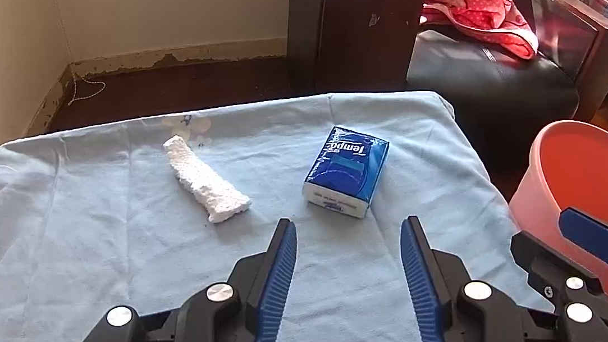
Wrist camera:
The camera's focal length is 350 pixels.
Should a rope on the pink bin @ column 579, row 166 be pulled leftwards to centre it in the frame? Answer: Yes
If a hand at the photo's centre retreats from the pink bin @ column 579, row 166, does it go left or right? Answer: Left
